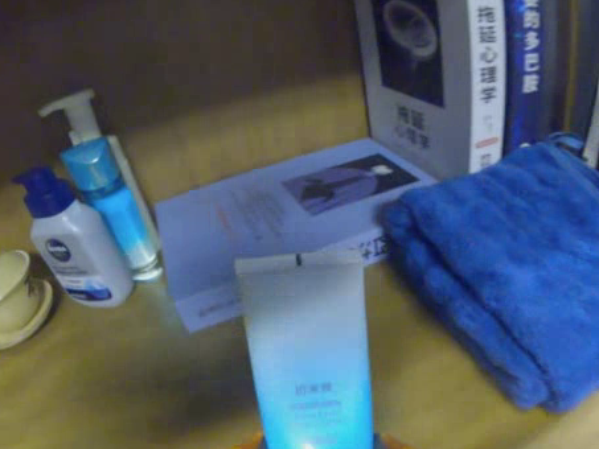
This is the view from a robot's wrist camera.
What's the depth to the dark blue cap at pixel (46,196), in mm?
269 mm.
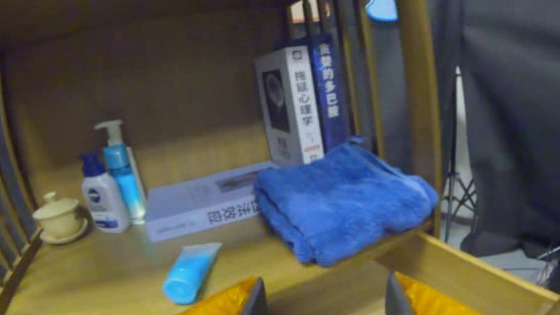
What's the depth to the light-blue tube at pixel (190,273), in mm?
279 mm.
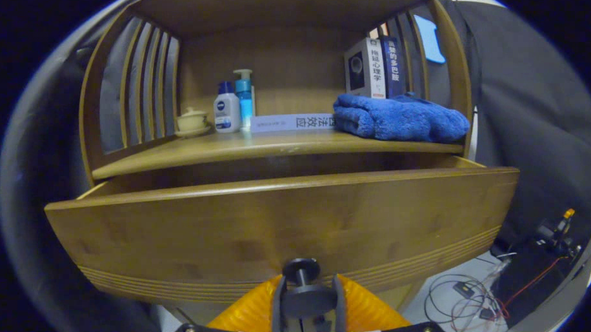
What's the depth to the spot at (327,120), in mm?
400 mm.
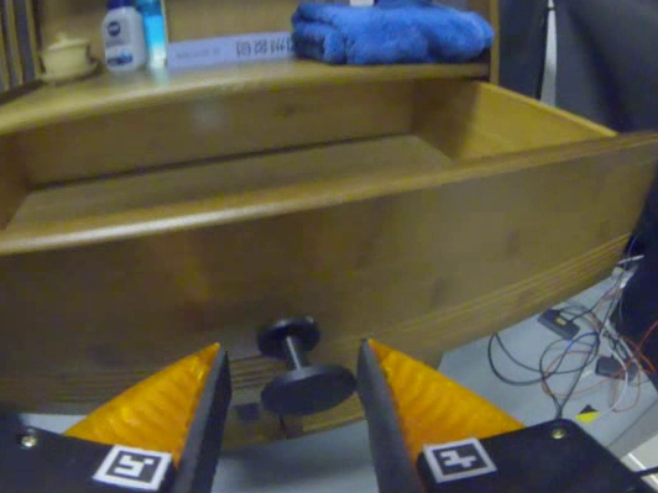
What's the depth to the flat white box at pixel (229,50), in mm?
419 mm.
